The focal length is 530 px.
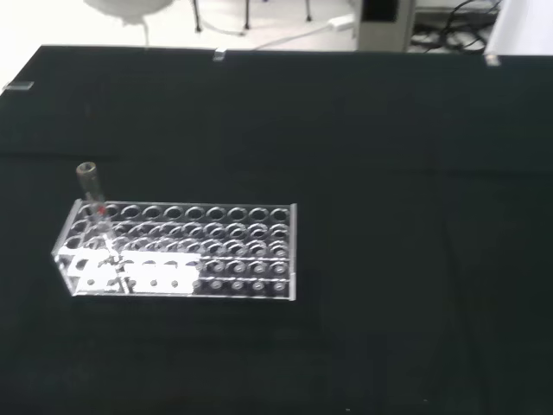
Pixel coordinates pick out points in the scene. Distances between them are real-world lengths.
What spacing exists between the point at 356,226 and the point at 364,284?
3.60 inches

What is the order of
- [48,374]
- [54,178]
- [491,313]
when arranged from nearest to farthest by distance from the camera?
1. [48,374]
2. [491,313]
3. [54,178]

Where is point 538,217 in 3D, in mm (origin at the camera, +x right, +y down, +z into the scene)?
(335, 12, 688)

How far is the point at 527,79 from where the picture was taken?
3.054 ft

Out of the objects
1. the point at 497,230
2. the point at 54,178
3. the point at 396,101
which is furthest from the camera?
the point at 396,101

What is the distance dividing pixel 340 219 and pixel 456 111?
1.061 feet

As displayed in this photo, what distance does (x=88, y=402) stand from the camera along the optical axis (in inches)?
20.00

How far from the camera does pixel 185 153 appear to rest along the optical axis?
2.563ft

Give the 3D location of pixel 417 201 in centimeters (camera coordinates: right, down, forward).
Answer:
(18.6, -0.9, 70.9)

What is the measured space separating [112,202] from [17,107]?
379 millimetres

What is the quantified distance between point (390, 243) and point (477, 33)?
7.269 ft

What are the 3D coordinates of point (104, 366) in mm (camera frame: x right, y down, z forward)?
(-175, 159, 535)

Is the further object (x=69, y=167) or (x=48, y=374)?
(x=69, y=167)

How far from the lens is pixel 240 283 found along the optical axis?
0.601 metres

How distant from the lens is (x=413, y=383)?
1.715ft

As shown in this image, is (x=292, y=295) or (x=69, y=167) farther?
(x=69, y=167)

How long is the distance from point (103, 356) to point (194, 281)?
0.403 ft

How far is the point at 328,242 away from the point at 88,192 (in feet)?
0.942

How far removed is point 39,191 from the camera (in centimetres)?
72.1

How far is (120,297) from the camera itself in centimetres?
59.4

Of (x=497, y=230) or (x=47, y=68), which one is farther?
(x=47, y=68)

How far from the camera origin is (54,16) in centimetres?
265.1

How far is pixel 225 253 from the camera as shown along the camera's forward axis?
614 millimetres
